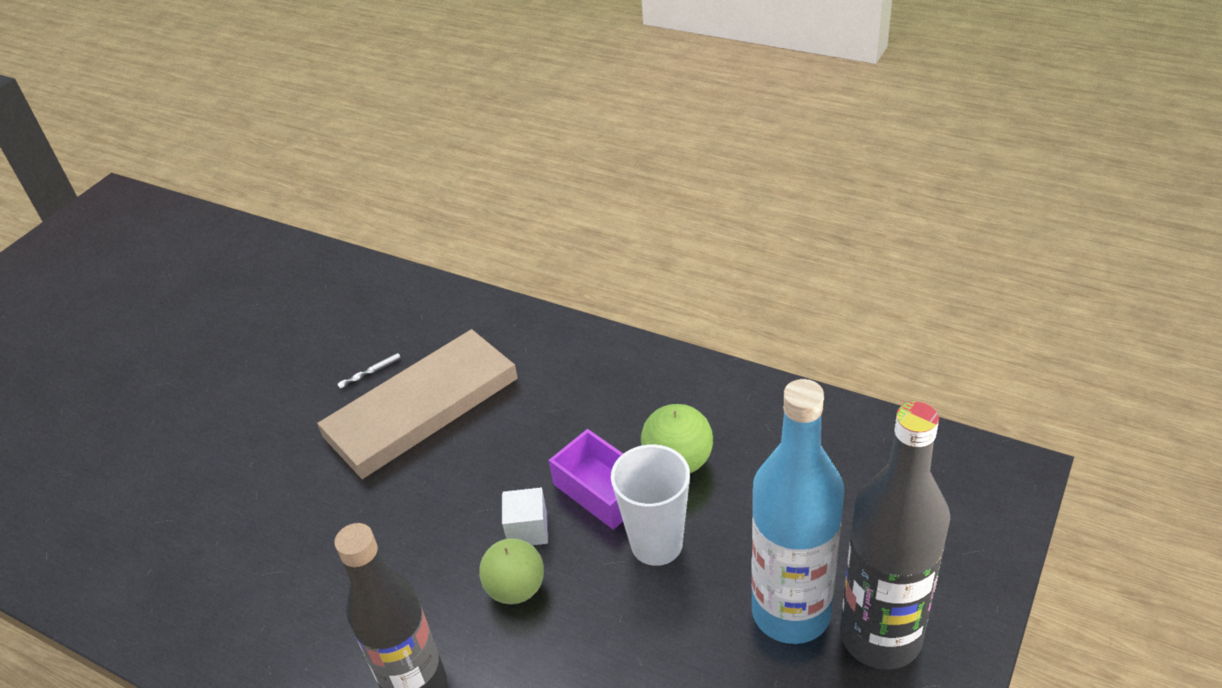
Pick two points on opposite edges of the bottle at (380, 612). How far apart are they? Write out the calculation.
Actual size ≈ 5.8 cm
Edge pixels: (350, 624), (417, 598)
Size in pixels = sqrt((417 - 350)^2 + (624 - 598)^2) = 72 px
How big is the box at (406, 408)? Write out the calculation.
Actual size ≈ 22.2 cm
Edge pixels: (338, 452), (496, 350)
Size in pixels = sqrt((496 - 338)^2 + (452 - 350)^2) = 188 px
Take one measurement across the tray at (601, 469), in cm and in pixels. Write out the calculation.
Actual size ≈ 7.1 cm
Edge pixels: (577, 502), (616, 450)
Size in pixels = sqrt((616 - 577)^2 + (502 - 450)^2) = 65 px
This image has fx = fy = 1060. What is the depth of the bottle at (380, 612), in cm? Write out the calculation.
Distance = focal length * actual size / size in pixels = 1060 * 5.8 / 72 = 85.4 cm
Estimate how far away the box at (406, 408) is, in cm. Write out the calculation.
Distance = focal length * actual size / size in pixels = 1060 * 22.2 / 188 = 125.2 cm
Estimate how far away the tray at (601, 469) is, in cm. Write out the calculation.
Distance = focal length * actual size / size in pixels = 1060 * 7.1 / 65 = 115.8 cm
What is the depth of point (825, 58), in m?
3.229
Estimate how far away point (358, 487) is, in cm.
118.0
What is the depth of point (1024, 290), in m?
2.414
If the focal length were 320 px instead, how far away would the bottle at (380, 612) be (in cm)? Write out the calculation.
Distance = focal length * actual size / size in pixels = 320 * 5.8 / 72 = 25.8 cm
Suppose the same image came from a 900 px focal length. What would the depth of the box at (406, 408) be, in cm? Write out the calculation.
Distance = focal length * actual size / size in pixels = 900 * 22.2 / 188 = 106.3 cm
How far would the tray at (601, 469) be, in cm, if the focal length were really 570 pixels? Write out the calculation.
Distance = focal length * actual size / size in pixels = 570 * 7.1 / 65 = 62.3 cm
